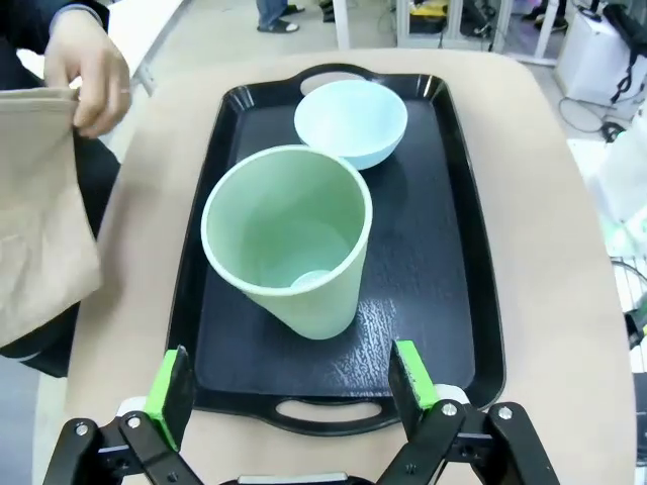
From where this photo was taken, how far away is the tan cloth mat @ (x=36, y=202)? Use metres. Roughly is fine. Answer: 0.25 m
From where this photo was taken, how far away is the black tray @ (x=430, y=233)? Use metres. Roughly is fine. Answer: 0.35 m
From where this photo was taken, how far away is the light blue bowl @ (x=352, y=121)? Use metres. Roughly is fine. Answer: 0.38 m
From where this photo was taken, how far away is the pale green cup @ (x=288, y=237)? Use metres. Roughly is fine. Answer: 0.27 m
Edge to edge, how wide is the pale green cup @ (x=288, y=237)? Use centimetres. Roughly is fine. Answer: 8 cm
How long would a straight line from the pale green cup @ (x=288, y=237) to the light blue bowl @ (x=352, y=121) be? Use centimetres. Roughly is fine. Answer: 17 cm
